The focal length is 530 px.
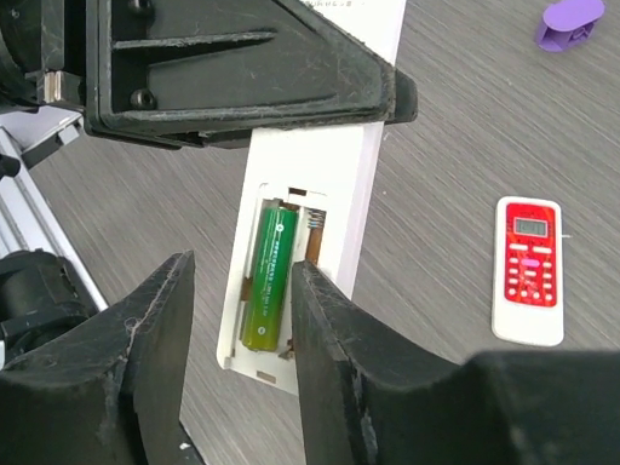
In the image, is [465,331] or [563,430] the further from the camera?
[465,331]

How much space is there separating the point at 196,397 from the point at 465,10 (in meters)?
0.522

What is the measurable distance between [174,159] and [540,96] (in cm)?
39.5

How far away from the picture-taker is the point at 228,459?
17.53 inches

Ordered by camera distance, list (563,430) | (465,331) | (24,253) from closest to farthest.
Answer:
1. (563,430)
2. (24,253)
3. (465,331)

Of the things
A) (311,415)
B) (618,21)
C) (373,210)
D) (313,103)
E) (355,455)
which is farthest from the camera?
(618,21)

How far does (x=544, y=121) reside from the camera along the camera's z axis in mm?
556

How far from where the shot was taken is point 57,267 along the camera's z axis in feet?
1.295

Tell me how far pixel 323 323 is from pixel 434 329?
0.402 meters

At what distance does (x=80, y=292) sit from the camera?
0.515m

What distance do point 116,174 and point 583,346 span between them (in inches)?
19.01

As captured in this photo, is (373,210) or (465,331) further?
(373,210)

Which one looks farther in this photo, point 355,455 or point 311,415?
point 311,415

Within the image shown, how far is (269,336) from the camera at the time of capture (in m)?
0.156

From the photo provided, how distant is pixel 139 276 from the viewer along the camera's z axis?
518 millimetres

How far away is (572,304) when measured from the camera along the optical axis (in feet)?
1.577

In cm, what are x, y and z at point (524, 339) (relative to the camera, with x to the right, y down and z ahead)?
(17.5, 8.8, 45.7)

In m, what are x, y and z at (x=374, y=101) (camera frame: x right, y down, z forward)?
(0.016, -0.034, 0.136)

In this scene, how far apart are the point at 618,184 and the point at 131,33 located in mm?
504

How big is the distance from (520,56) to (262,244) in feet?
1.751

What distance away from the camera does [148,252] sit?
52.8 centimetres

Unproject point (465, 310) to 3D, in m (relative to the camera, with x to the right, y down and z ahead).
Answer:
(0.136, 0.069, 0.484)

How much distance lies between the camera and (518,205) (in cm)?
50.5
